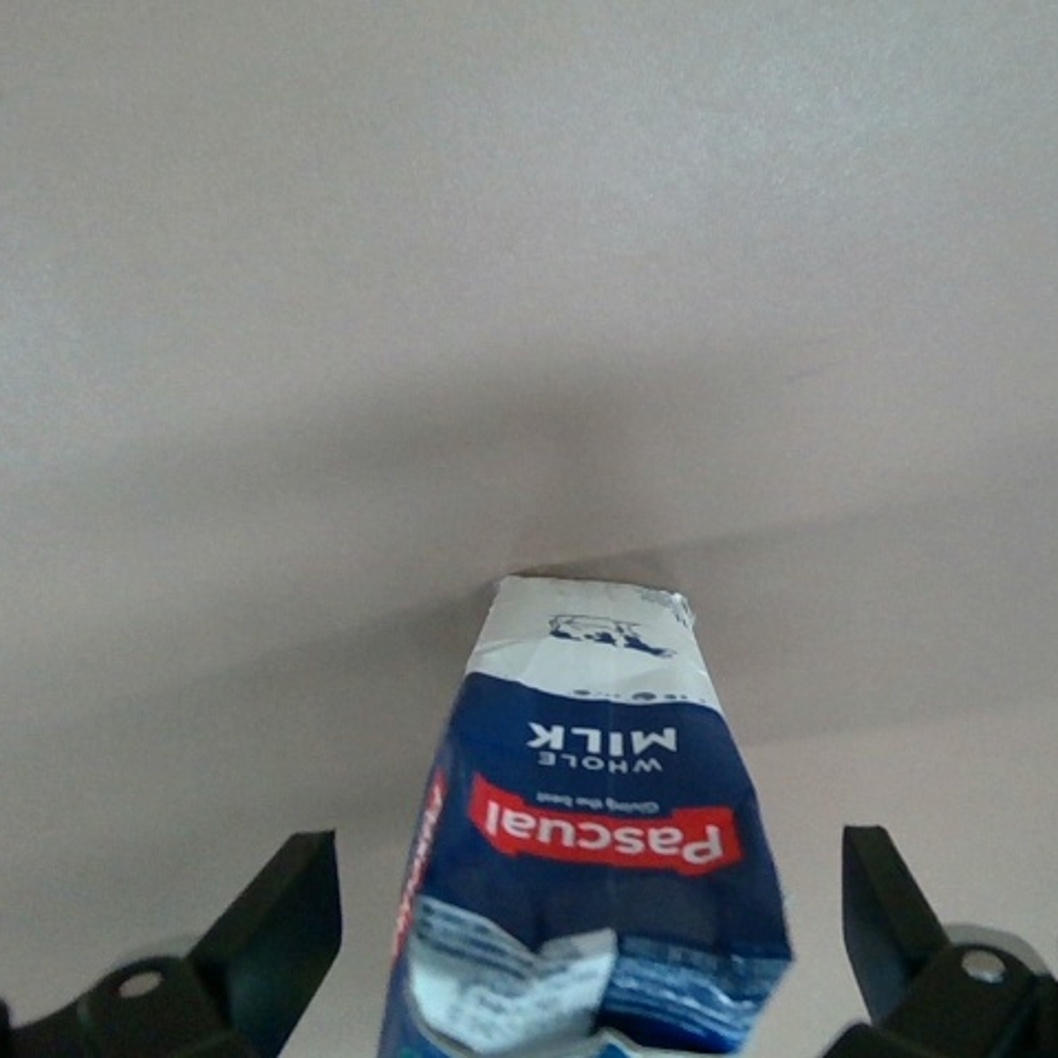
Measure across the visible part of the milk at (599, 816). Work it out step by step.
Actual span ~ 7.2 cm
Endpoints: (419, 816), (761, 816)
Span in pixels = 761 - 419 = 342 px
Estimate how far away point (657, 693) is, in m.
0.229
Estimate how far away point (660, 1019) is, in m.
0.138
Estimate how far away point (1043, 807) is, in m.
0.359
